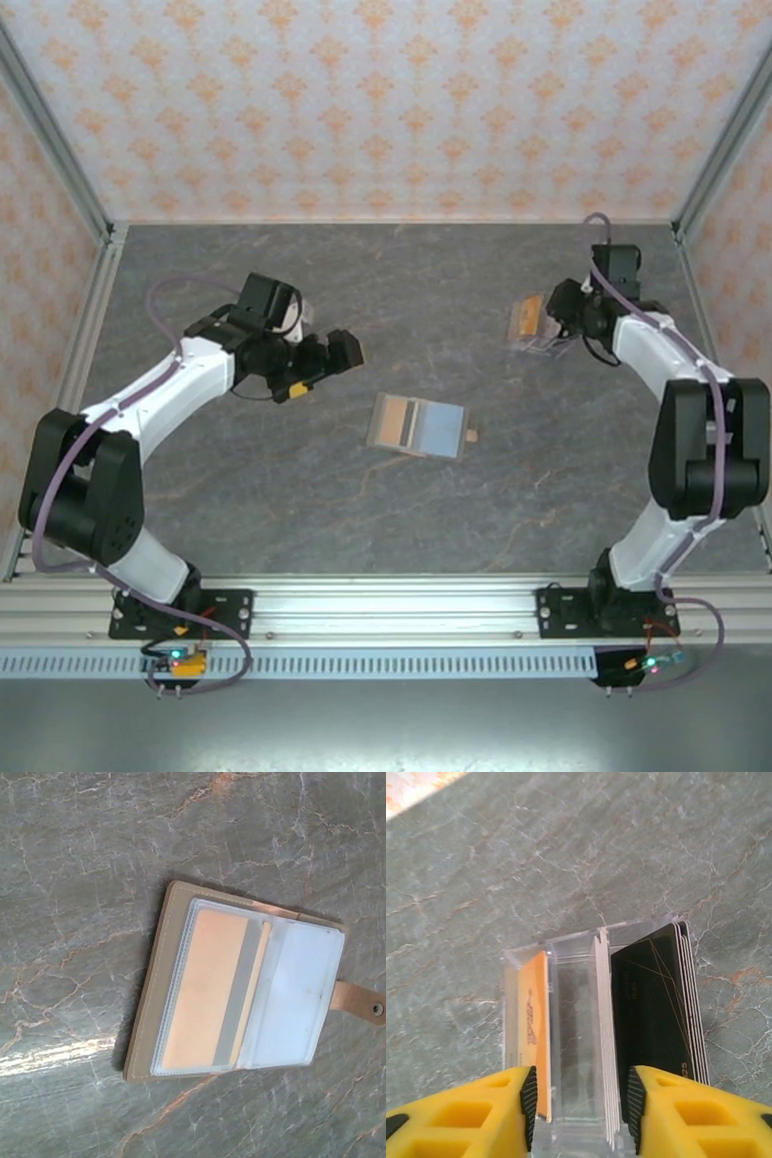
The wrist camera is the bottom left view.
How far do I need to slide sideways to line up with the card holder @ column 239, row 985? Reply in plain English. Should be 28 millimetres right.
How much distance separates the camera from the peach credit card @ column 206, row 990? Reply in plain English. Somewhere near 230 millimetres.
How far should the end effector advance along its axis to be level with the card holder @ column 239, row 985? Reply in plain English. Looks like 133 millimetres.
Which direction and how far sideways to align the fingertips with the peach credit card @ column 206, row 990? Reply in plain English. It comes to 9 millimetres right.
